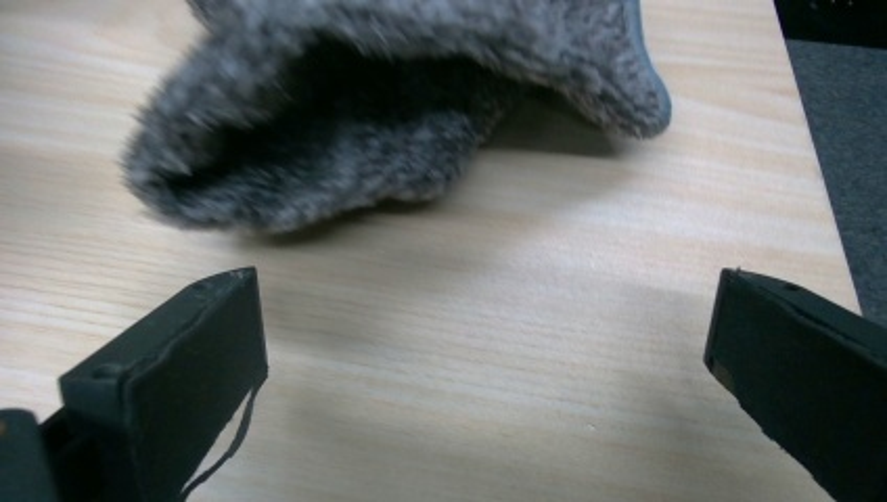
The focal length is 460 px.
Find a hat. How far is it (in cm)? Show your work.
Pixel: (398, 116)
Opposite edges: (139, 117), (668, 117)
Size in pixels = 668 − 139 = 529 px
Real size ≈ 12.1 cm
Depth = focal length × real size / size in pixels = 460 × 12.1 / 529 = 10.5 cm
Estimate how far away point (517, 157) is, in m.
0.135
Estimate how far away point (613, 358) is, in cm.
10.8
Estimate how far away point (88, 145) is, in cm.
13.8
